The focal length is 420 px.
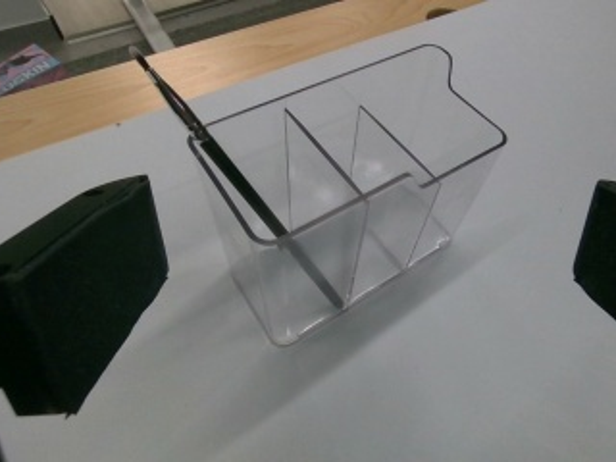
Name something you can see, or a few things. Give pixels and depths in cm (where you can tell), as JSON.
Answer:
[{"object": "clear organizer", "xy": [353, 193]}, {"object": "brush", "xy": [230, 174], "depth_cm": 16.8}]

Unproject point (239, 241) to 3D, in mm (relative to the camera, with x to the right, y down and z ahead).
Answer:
(-25, 4, 158)

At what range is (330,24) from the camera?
42.6cm

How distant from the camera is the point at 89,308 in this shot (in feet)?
0.233

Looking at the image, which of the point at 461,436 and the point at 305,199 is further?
the point at 305,199

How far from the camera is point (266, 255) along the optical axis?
0.138m

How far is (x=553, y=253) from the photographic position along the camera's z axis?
0.249 metres

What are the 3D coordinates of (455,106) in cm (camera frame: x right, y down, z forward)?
(7.3, -6.1, 20.1)

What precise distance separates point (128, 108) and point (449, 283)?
0.285 meters

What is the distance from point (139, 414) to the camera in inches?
7.88

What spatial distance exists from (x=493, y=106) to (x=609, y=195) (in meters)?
0.284

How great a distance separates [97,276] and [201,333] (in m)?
0.158

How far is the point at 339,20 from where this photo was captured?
0.430m

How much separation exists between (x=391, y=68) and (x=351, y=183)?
72 millimetres

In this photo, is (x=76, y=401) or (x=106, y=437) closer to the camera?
(x=76, y=401)

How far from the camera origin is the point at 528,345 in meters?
0.216

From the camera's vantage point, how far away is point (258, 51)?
399 millimetres

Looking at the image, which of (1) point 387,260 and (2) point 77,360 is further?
(1) point 387,260
